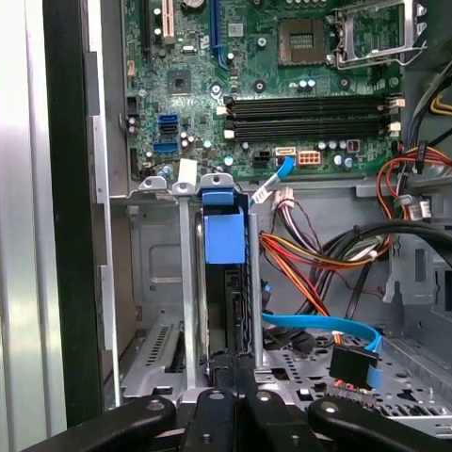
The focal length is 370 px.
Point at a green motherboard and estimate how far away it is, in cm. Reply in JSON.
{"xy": [205, 56], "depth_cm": 33.0}
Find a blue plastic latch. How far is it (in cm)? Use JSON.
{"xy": [224, 230], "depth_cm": 19.8}
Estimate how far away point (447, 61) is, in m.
0.32
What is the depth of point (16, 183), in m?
0.36
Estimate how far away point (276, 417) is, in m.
0.10
